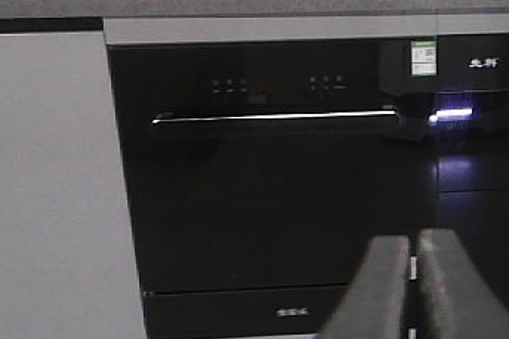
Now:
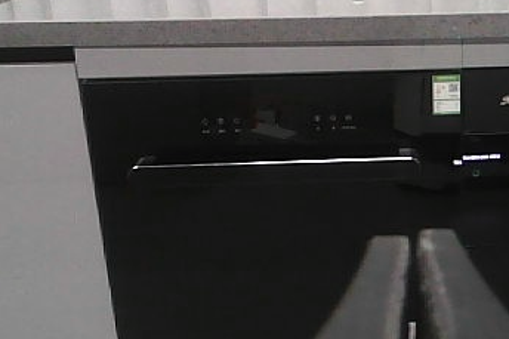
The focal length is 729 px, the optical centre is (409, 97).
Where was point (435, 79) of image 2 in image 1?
[414, 44]
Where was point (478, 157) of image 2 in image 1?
[451, 112]
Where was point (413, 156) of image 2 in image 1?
[395, 110]
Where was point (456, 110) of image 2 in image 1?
[432, 71]
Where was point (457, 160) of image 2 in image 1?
[433, 115]
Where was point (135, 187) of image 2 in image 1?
[155, 138]
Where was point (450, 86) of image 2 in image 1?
[427, 51]
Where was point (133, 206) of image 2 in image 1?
[153, 156]
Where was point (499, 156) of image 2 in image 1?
[469, 111]
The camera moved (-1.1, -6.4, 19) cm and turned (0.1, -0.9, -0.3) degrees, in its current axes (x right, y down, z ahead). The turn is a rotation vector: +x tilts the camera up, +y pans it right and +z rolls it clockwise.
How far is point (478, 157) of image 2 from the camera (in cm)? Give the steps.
In image 1: (451, 112)
Lens distortion: small
With the camera's turn undone = (451, 112) rotated by (-0.1, 0.9, 0.3) degrees = (462, 114)
Shift in y = 114 - 157 = -43 px
Pixels from centre = 114 - 97 = 17 px
Depth = (focal length · move down - pixels from centre · move ahead) / shift = (729 · (-6.4) - 17 · 19) / (-43) = (-4665.6 - 323) / (-43) = -4988.6 / (-43) = 116.0 cm
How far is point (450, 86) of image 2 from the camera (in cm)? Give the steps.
In image 1: (427, 51)
Lens distortion: small
With the camera's turn undone = (427, 51) rotated by (-0.1, 0.9, 0.3) degrees = (439, 52)
Shift in y = 52 - 86 = -34 px
Pixels from centre = 52 - 97 = -45 px
Depth = (focal length · move down - pixels from centre · move ahead) / shift = (729 · (-6.4) - (-45) · 19) / (-34) = (-4665.6 - (-855)) / (-34) = -3810.6 / (-34) = 112.1 cm
